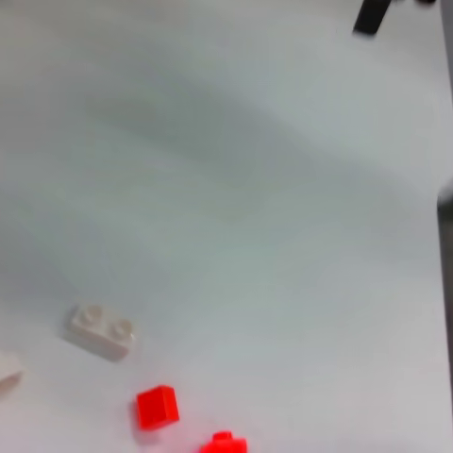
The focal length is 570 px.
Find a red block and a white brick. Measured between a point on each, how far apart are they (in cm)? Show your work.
Red block: at (158, 407), depth ≈ 26.0 cm
White brick: at (101, 330), depth ≈ 27.5 cm
Difference in the image plane ≈ 4.1 cm
Depth difference = 27.5 - 26.0 = 1.5 cm
Total distance = sqrt(difference in the image plane^2 + depth difference^2) = sqrt(4.1^2 + 1.5^2) = 4.4 cm
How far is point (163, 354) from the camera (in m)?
0.288
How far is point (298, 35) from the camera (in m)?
0.491
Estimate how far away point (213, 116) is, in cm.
40.1
